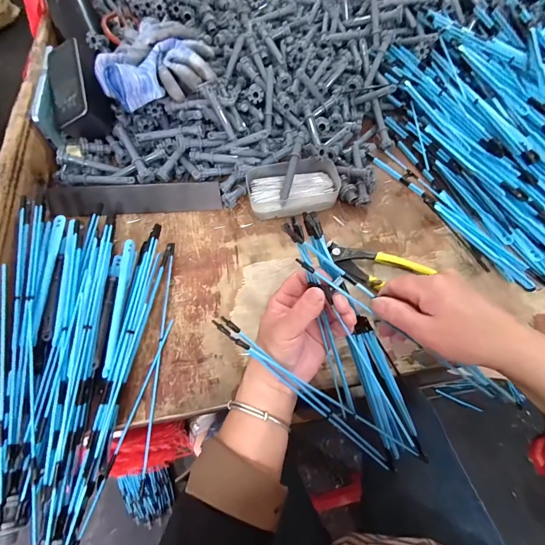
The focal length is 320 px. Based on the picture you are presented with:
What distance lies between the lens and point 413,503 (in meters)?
0.418

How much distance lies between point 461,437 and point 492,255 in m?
0.883

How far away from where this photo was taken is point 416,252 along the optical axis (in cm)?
41.3

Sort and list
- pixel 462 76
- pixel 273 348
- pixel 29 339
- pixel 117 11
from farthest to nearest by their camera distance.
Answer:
pixel 117 11, pixel 462 76, pixel 29 339, pixel 273 348

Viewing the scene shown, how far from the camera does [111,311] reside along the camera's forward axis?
334mm

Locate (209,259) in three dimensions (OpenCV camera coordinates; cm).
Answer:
(-8.0, -1.7, 40.7)

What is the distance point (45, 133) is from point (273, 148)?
0.311m

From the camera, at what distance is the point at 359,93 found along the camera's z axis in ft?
1.660

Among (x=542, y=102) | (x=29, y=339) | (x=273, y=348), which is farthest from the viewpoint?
(x=542, y=102)

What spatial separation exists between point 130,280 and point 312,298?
0.672ft

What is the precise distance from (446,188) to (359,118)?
171mm

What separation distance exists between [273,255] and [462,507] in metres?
0.402

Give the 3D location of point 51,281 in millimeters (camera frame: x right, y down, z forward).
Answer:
(-236, 9, 344)

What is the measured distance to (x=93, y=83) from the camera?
433 millimetres

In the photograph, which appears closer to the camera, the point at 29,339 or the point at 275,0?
the point at 29,339

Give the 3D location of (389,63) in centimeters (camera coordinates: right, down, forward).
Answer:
(18.5, -32.9, 51.0)

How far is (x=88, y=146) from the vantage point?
0.446 metres

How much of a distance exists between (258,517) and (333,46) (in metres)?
0.634

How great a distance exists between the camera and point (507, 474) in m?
0.967

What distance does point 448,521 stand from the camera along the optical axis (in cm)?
39.8

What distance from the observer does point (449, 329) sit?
9.59 inches
